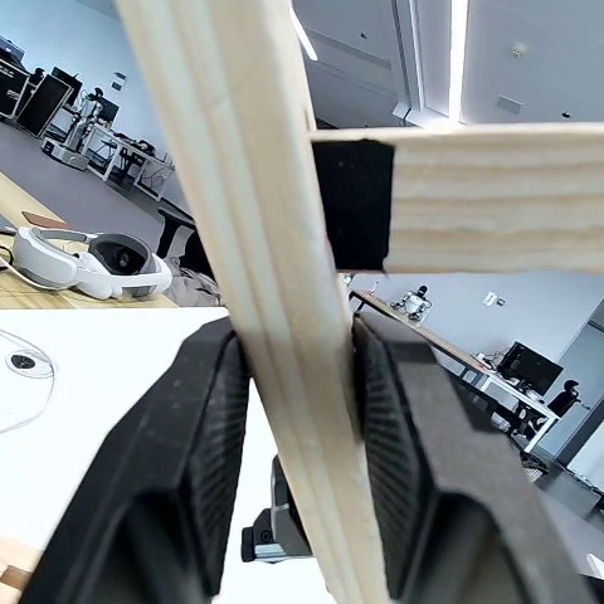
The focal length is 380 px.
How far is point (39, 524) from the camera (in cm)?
32.4
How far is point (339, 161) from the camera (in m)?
0.072
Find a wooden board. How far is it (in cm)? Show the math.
Position in the image: (598, 198)
Edges: (511, 126), (511, 271)
Span in pixels = 271 - 126 = 145 px
Physical span ~ 2.5 cm
Depth = focal length * physical span / span in pixels = 380 * 2.5 / 145 = 6.6 cm
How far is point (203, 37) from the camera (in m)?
0.062
